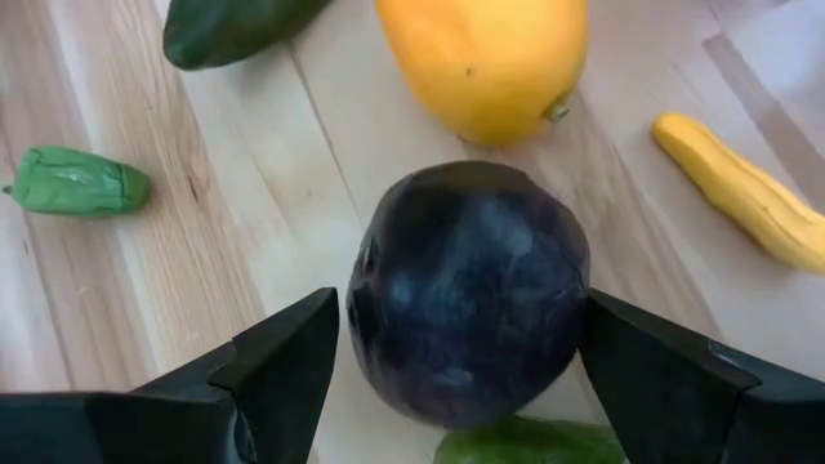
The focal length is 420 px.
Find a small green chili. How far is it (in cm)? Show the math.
Position in the image: (77, 182)
Opposite edges: (73, 215), (82, 151)
Apparent size = sqrt((82 - 73)**2 + (215 - 151)**2) = 65 px
Real size ~ 2.2 cm
Distance = focal length * real size / apparent size = 420 * 2.2 / 65 = 14.2 cm
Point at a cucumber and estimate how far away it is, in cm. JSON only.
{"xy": [233, 25], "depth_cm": 13.9}
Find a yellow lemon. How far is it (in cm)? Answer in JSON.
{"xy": [489, 58], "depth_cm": 10.0}
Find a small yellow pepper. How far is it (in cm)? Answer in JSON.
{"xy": [741, 193], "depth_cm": 12.3}
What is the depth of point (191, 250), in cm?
15.3
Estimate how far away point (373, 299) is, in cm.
8.9
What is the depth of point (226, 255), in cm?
15.1
